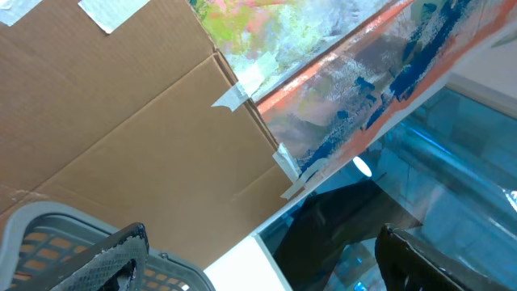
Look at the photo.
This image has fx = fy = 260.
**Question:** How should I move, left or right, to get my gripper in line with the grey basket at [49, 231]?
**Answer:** left

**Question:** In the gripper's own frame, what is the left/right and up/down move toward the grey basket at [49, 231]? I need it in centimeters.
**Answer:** left 29, down 19

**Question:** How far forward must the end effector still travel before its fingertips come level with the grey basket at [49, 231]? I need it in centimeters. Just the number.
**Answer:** 20

